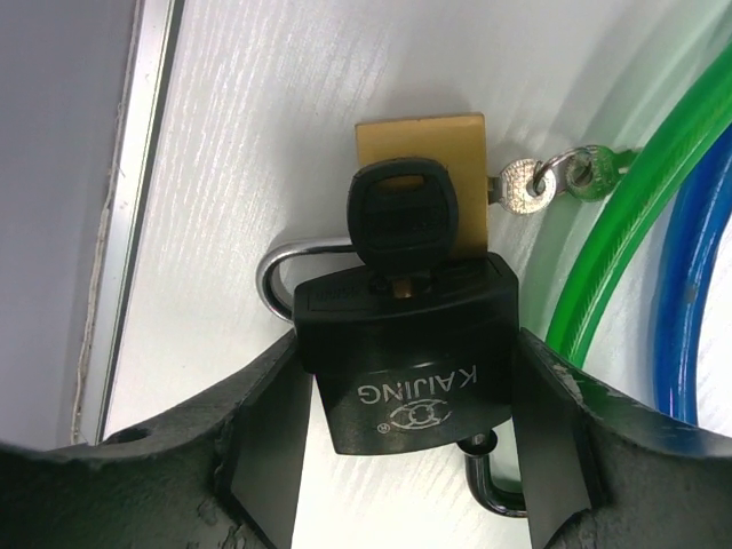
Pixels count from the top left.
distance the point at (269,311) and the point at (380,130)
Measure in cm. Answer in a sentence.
The 3D distance between the point at (269,311) and the point at (380,130) comes to 6 centimeters.
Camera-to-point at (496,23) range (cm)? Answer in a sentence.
In camera coordinates, the point at (496,23) has a depth of 12 centimeters.
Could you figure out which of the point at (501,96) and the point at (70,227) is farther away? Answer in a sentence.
Of the point at (501,96) and the point at (70,227), the more distant from the viewpoint is the point at (70,227).
